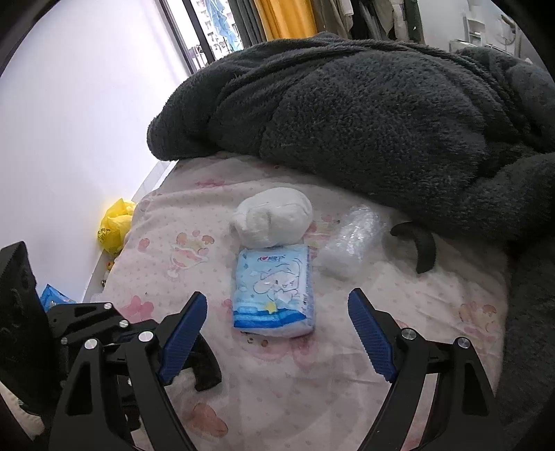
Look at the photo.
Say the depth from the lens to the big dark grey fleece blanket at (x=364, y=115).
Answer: About 15.2 cm.
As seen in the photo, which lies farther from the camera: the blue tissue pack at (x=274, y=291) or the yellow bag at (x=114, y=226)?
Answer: The yellow bag.
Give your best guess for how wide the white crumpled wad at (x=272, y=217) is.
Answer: About 7.1 cm.
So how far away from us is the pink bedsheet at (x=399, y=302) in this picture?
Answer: About 13.3 cm.
